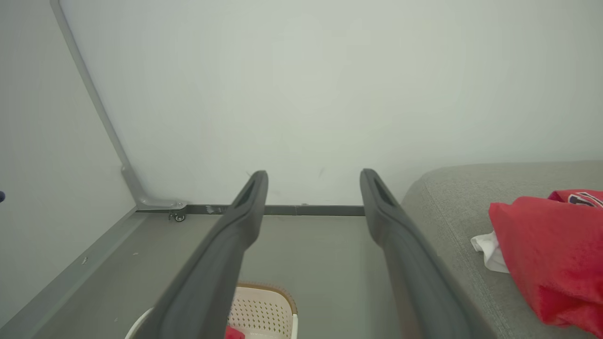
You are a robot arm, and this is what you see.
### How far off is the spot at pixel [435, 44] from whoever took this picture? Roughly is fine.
That's 23in.

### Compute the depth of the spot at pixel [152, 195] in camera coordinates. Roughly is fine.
It's roughly 38in from the lens.

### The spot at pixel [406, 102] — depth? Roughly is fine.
Close to 26in.

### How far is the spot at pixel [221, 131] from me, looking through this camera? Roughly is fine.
I'd say 31in.

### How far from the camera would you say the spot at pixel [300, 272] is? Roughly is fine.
Around 27in.

